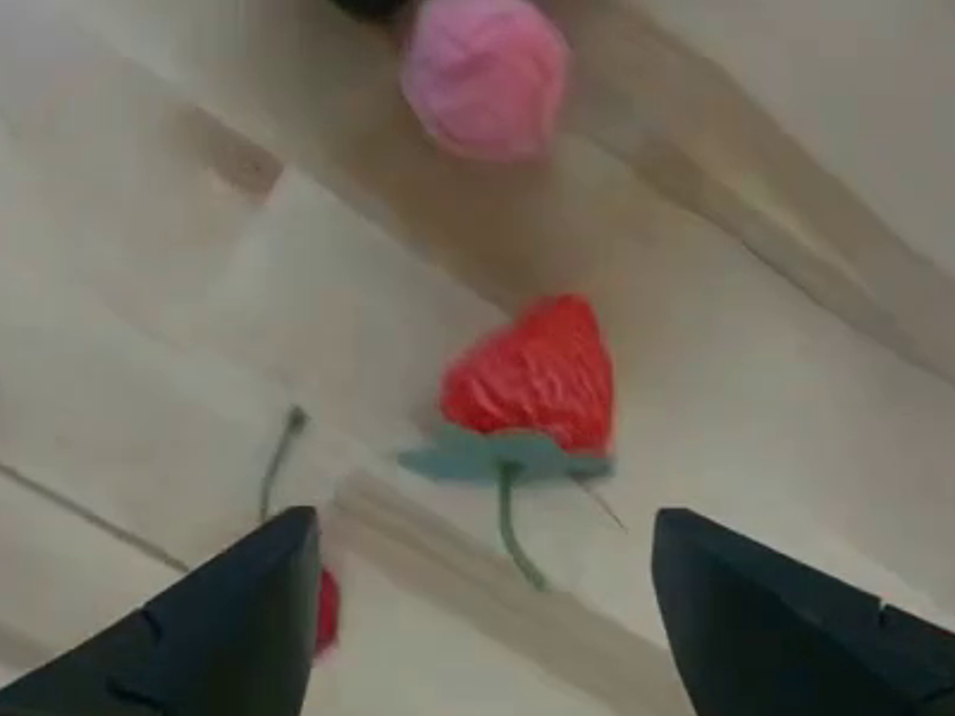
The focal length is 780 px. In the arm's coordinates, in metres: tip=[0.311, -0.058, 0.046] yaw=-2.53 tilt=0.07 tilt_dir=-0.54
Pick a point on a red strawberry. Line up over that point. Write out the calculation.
Red strawberry: pixel (526, 399)
Going straight down, the gripper lands at: (501, 458)
Offset right in the image ≈ 0.005 m
Offset up in the image ≈ 0.012 m
Image right, in the arm's axes = (cos(yaw), sin(yaw)) = (cos(-2.53), sin(-2.53)) = (-0.819, -0.574)
Image up, in the arm's axes = (-sin(yaw), cos(yaw)) = (0.574, -0.819)
Move = offset right * image right + offset up * image up = 0.005 * (-0.819, -0.574) + 0.012 * (0.574, -0.819) = (0.003, -0.013) m
Goal = tip + move = (0.311, -0.058) + (0.003, -0.013) = (0.314, -0.071) m
Distance to move = sqrt(0.003^2 + (-0.013)^2) = 0.013 m
Lined up before moving (within 0.02 m)? 0.013 < 0.02, so yes
